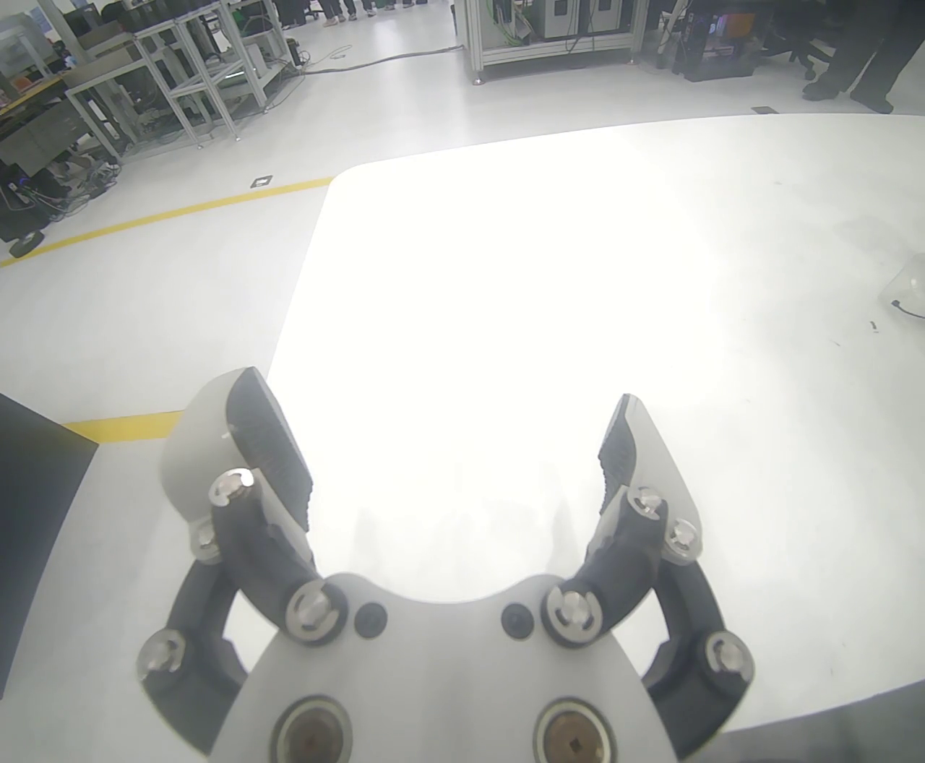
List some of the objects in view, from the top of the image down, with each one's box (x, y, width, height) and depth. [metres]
- metal frame cart: [456, 0, 193, 85]; 2.433 m
- metal frame cart: [134, 0, 154, 147]; 2.191 m
- metal frame cart: [64, 60, 82, 101]; 2.781 m

